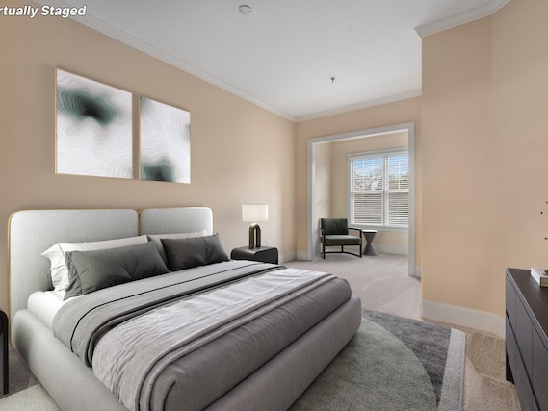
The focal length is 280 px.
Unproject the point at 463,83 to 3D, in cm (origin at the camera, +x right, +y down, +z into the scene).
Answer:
(192, -124, 275)

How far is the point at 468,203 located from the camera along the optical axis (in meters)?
2.74

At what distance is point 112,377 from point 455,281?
10.00 feet

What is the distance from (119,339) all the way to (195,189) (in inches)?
104

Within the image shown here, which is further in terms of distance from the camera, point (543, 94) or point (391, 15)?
point (391, 15)

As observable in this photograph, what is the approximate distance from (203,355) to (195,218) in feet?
8.48

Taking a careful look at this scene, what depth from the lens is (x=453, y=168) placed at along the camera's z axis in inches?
111

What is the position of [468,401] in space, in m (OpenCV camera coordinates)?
(1.20, 1.21, 1.67)

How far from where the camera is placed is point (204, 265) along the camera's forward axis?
294 centimetres

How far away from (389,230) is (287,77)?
4.48 metres

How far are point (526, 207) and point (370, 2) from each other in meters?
2.30

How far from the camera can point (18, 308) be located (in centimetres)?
232

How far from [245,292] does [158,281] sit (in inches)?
29.8

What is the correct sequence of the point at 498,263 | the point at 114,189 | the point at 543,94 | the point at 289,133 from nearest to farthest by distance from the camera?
the point at 543,94 < the point at 498,263 < the point at 114,189 < the point at 289,133

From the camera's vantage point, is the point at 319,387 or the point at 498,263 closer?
the point at 319,387

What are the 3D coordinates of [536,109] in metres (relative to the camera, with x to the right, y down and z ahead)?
(2.17, -0.79, 2.22)

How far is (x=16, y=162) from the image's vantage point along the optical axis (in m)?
2.39

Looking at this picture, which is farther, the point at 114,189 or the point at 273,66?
the point at 273,66

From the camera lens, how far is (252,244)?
4.17 metres

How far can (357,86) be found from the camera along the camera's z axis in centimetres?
439

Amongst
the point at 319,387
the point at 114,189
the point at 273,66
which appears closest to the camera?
the point at 319,387

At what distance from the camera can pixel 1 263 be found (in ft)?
7.63

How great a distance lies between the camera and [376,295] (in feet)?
11.9
